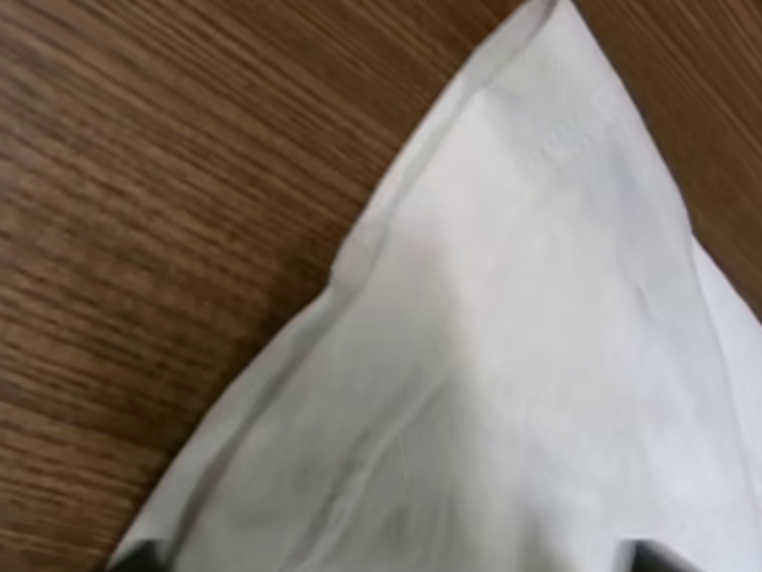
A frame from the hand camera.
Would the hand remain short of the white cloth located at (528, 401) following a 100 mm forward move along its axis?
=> No.
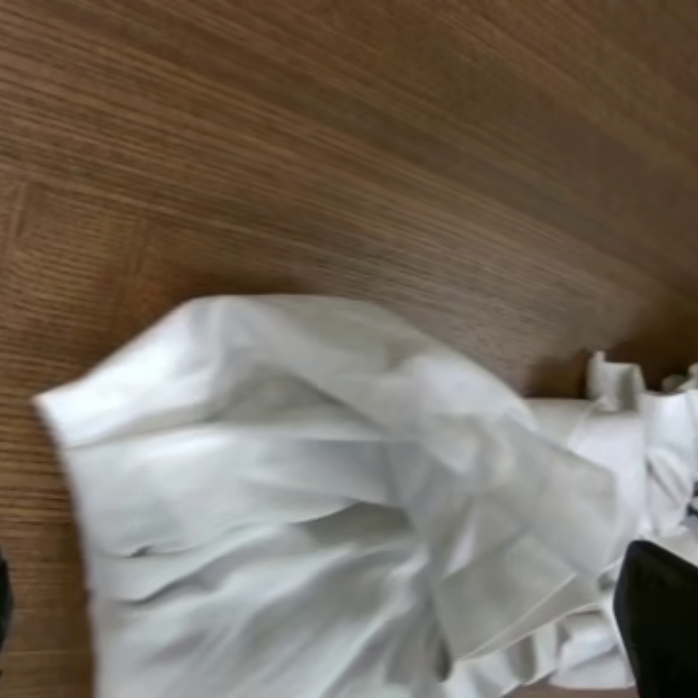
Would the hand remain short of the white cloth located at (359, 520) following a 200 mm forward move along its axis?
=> No.
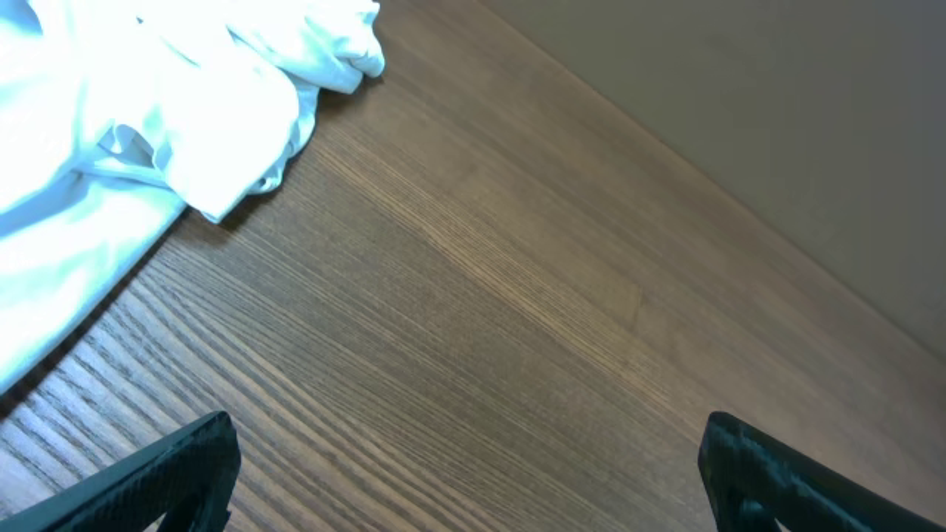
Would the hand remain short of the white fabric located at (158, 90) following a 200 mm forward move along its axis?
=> No.
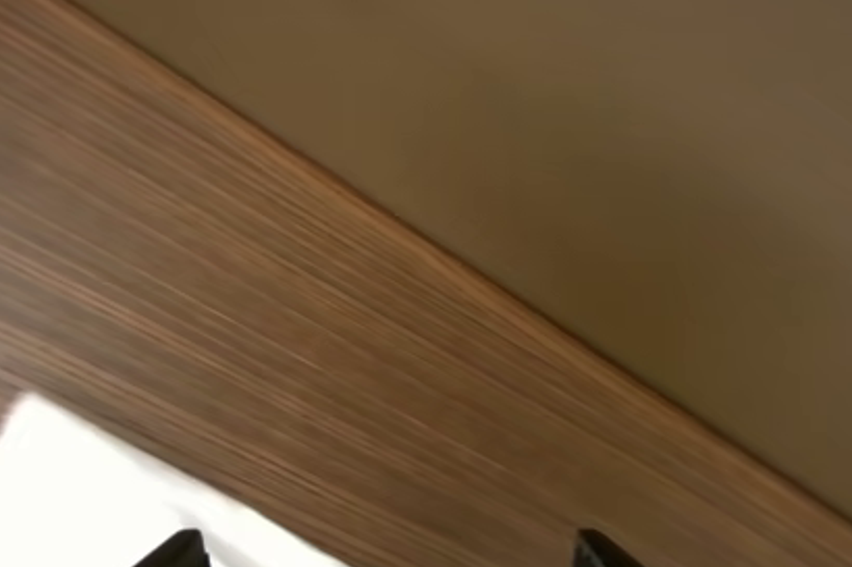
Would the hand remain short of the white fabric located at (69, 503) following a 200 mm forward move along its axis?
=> No.
